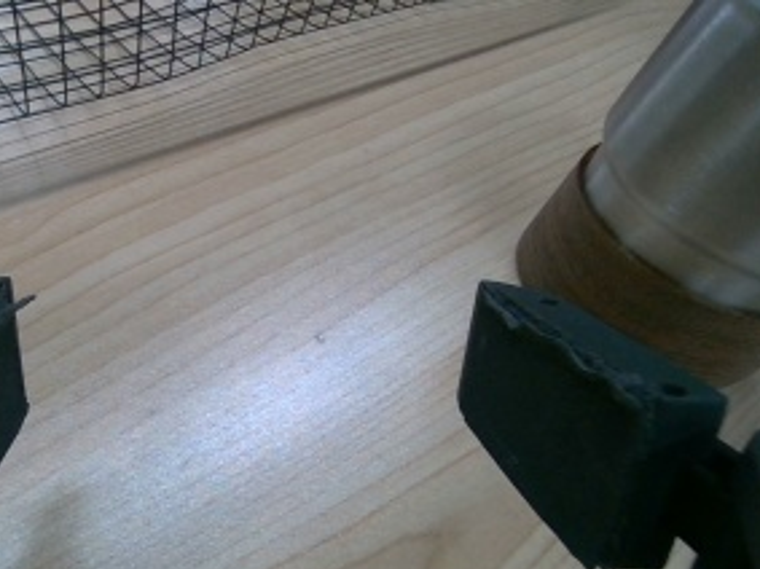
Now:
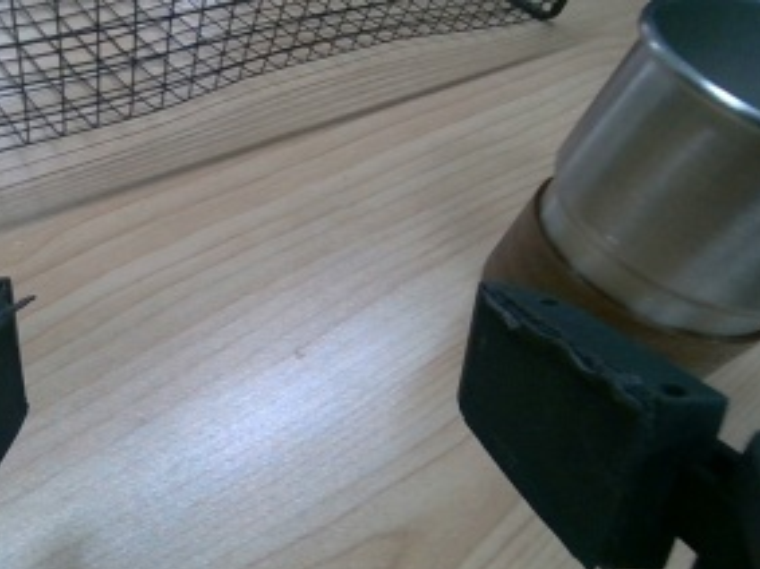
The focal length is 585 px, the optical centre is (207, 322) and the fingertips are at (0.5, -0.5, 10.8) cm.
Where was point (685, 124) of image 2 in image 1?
out of view
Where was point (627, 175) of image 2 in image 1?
[693, 136]
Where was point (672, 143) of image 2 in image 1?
[752, 95]
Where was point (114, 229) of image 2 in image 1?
[120, 206]
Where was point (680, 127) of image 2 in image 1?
out of view
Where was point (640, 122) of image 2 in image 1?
[713, 73]
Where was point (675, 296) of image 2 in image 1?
[742, 272]
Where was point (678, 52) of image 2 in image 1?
out of view
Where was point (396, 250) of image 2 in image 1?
[423, 227]
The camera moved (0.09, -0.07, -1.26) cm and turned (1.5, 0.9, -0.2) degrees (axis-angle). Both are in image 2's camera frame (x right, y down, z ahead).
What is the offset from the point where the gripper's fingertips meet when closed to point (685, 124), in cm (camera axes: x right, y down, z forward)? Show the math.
Match in image 1: out of view, so can't triangulate
Depth by eye ≈ 11.8 cm
Right of the camera ≈ 9.8 cm
Down from the camera ≈ -4.1 cm
From the fingertips = (right, down, depth) - fingertips = (9.8, -4.1, 11.8) - (0.5, -0.5, 10.8) = (9.3, -3.6, 1.0) cm
Between the fingers? no
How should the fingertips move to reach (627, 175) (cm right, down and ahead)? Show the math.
Match in image 1: (693, 136)
Lens distortion: small
Without the rotation = (693, 136) rotated by (-1.5, -0.9, 0.2) degrees = (675, 157)
Disparity in x = 675 - 627 = 48 px
Pixels from centre = 675 - 207 = 468 px
Depth = (focal length × move right - pixels from centre × move ahead) / disparity = (585 × 0.09 - 468 × (-1.26)) / 48 = (52.65 - (-589.68)) / 48 = 642.33 / 48 = 13.4 cm
Right of the camera = (x - centre x) × depth / focal length = (627 - 207) × 13.4 / 585 = 9.6 cm
Down from the camera = (y - centre y) × depth / focal length = (175 - 322) × 13.4 / 585 = -3.4 cm
From the fingertips = (right, down, depth) - fingertips = (9.6, -3.4, 13.4) - (0.5, -0.5, 10.8) = (9.1, -2.9, 2.6) cm
Between the fingers? no
